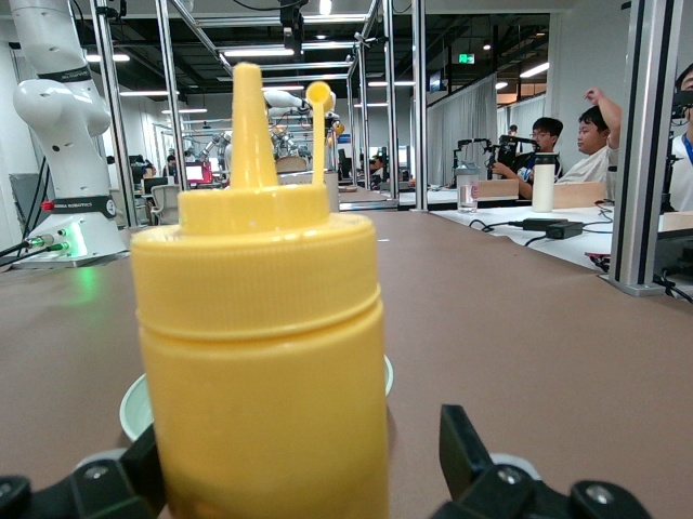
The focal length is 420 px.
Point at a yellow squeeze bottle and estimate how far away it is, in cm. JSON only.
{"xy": [258, 291], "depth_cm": 8.7}
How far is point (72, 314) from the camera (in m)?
0.583
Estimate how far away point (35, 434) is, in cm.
30.6
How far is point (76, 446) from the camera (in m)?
0.289
